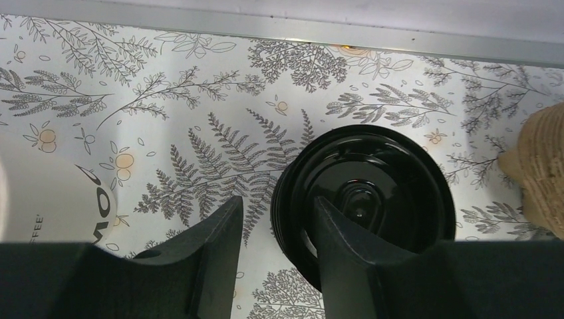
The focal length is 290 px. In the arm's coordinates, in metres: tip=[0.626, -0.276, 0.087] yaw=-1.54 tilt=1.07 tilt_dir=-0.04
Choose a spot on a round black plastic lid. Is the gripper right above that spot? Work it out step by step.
Round black plastic lid: at (363, 166)
Where the gripper would land: (279, 198)
Gap right in the picture ≈ 0.047 m
Gap up in the picture ≈ 0.018 m
Picture right, in the arm's axes = (cos(yaw), sin(yaw)) = (cos(-1.54), sin(-1.54)) = (0.031, -1.000)
Picture up, in the arm's axes = (-sin(yaw), cos(yaw)) = (1.000, 0.031)
Move = gap right × picture right + gap up × picture up = 0.047 × (0.031, -1.000) + 0.018 × (1.000, 0.031) = (0.019, -0.046) m
Target = tip + move = (0.626, -0.276) + (0.019, -0.046) = (0.645, -0.322) m
Distance to move = √(0.019² + (-0.046)²) = 0.050 m
Lined up (within 0.02 m)? 0.050 ≥ 0.02, so no
